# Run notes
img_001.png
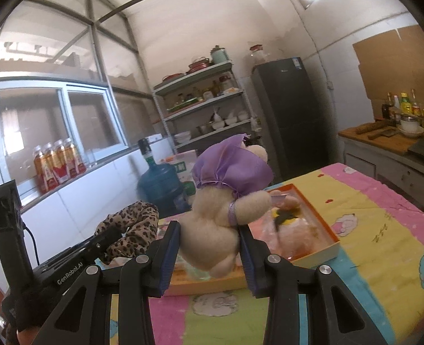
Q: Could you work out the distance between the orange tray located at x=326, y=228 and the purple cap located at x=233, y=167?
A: The straight-line distance between the orange tray located at x=326, y=228 and the purple cap located at x=233, y=167 is 223 mm.
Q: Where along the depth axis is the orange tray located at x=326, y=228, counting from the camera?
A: The orange tray located at x=326, y=228 lies at roughly 226 mm from the camera.
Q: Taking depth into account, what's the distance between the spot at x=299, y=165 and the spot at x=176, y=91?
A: Taking depth into account, the spot at x=299, y=165 and the spot at x=176, y=91 are 1801 mm apart.
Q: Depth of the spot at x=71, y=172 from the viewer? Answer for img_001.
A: The spot at x=71, y=172 lies at roughly 569 mm from the camera.
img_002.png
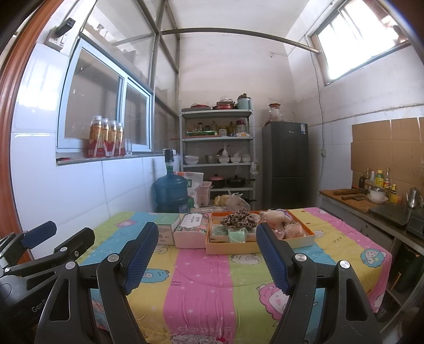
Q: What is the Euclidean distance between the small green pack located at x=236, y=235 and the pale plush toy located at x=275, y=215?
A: Going straight from the small green pack located at x=236, y=235 to the pale plush toy located at x=275, y=215 covers 122 mm.
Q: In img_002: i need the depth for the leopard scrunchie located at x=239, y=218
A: The camera sees the leopard scrunchie located at x=239, y=218 at a depth of 463 mm.
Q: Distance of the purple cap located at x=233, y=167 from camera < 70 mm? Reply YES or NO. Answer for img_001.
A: NO
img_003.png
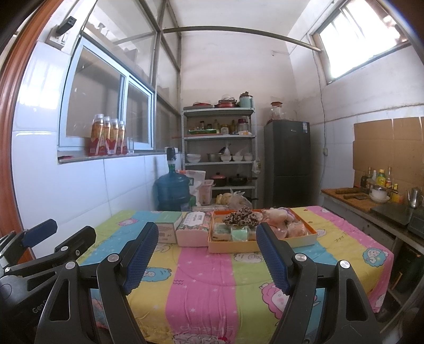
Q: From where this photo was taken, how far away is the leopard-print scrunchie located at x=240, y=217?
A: Looking through the camera, the leopard-print scrunchie located at x=240, y=217 is about 459 mm away.
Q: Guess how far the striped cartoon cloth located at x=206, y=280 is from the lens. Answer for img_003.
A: The z-distance from the camera to the striped cartoon cloth located at x=206, y=280 is 284 mm.
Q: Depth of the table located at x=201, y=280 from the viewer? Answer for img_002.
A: Measured from the camera, the table located at x=201, y=280 is 290 mm away.
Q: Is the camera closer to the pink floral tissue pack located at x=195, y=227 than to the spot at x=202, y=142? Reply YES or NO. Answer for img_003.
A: YES
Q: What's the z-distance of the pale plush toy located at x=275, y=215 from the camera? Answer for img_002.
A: The photo places the pale plush toy located at x=275, y=215 at a depth of 419 mm.
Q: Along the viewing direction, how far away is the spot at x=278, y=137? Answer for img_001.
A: The spot at x=278, y=137 appears at a camera distance of 1820 mm.
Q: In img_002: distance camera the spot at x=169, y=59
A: The camera sees the spot at x=169, y=59 at a depth of 1877 mm.
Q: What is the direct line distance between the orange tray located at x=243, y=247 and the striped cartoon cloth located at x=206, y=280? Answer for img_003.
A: The orange tray located at x=243, y=247 and the striped cartoon cloth located at x=206, y=280 sit about 131 mm from each other.
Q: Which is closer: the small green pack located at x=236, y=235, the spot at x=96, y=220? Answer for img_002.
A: The nearer to the camera, of the small green pack located at x=236, y=235 and the spot at x=96, y=220, is the small green pack located at x=236, y=235.
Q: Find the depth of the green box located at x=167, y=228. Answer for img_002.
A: The camera is separated from the green box located at x=167, y=228 by 423 mm.
